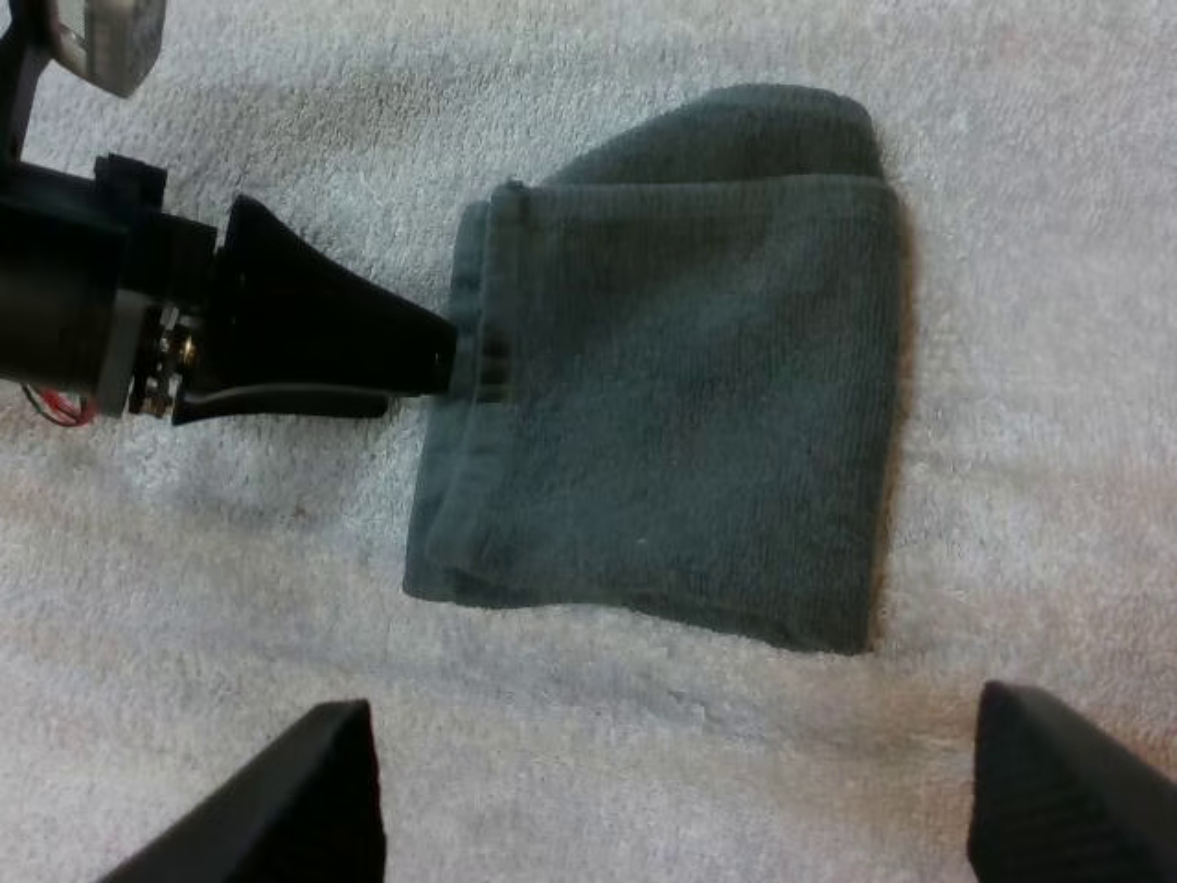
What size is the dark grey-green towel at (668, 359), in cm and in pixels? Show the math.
Physical span ~ 16.7 cm
Edges: (635, 607), (703, 101)
Apparent span = sqrt((703 - 635)**2 + (607 - 101)**2) = 511 px
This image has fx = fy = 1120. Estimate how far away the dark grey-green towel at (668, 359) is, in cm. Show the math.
Depth = focal length * physical span / apparent span = 1120 * 16.7 / 511 = 36.6 cm
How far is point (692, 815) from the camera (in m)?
0.336
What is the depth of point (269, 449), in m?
0.405
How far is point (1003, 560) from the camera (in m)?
0.320
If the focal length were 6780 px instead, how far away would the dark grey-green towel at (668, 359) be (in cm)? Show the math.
Depth = focal length * physical span / apparent span = 6780 * 16.7 / 511 = 221.6 cm
